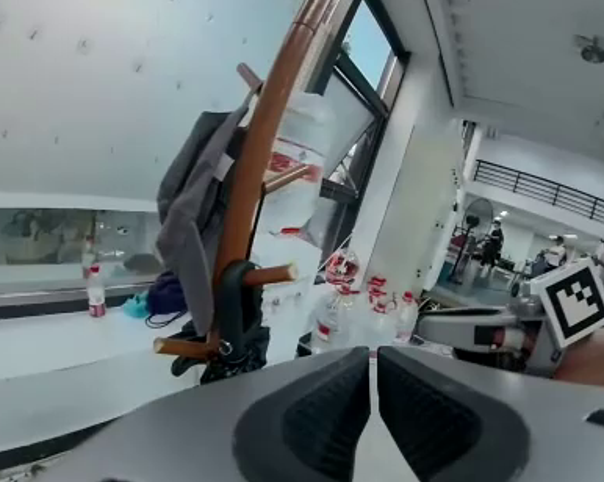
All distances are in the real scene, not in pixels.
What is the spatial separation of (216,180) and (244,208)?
0.144 feet

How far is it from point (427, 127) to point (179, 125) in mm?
2095

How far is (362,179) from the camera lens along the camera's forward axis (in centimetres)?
197.9

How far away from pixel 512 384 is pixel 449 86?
300.8 centimetres

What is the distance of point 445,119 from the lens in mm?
2253

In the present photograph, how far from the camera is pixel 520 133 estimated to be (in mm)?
1970

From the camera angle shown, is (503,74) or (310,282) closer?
(310,282)

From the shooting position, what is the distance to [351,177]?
2.038m

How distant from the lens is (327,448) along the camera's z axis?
7.6 cm

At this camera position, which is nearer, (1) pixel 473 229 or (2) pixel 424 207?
(2) pixel 424 207

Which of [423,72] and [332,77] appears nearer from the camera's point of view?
[332,77]

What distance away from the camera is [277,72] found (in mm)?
231

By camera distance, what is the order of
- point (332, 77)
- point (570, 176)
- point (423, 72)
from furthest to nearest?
1. point (570, 176)
2. point (423, 72)
3. point (332, 77)

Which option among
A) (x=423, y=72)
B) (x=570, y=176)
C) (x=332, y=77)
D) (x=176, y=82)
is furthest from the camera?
(x=570, y=176)

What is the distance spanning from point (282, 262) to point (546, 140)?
359.4 centimetres

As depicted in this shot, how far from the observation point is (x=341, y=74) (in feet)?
4.443

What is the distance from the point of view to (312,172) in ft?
2.431

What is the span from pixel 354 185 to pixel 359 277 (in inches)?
32.10

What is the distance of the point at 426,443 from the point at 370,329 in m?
1.386

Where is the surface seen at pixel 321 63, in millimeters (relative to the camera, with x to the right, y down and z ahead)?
(55, -1013, 1170)

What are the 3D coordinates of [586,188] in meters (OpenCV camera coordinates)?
(5.442, -1.043, 2.411)

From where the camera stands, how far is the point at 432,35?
1.340 m

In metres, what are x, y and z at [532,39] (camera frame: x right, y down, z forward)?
(1.649, -1.628, 0.886)
